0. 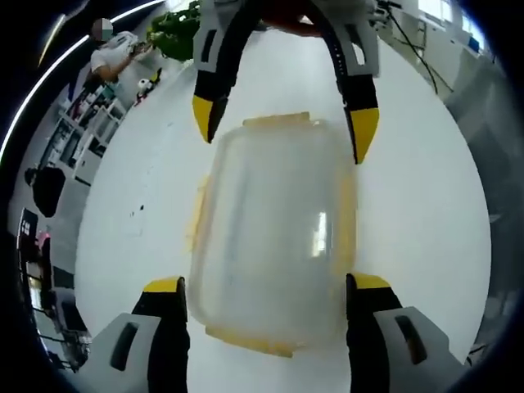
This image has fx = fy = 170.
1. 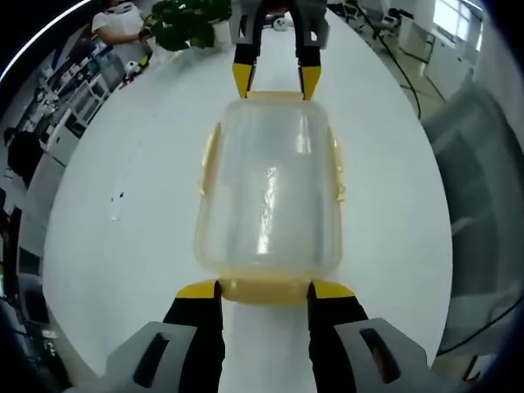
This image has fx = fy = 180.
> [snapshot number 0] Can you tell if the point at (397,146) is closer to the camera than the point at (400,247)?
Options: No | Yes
No
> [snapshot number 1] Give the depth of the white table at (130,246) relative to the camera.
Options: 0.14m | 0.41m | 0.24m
0.24m
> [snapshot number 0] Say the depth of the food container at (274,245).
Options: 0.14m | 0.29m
0.14m
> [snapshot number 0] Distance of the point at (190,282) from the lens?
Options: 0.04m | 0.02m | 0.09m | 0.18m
0.18m
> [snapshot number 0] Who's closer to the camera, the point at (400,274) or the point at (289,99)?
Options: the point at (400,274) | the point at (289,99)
the point at (400,274)
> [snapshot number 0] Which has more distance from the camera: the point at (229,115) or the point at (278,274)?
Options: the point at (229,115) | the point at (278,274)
the point at (229,115)
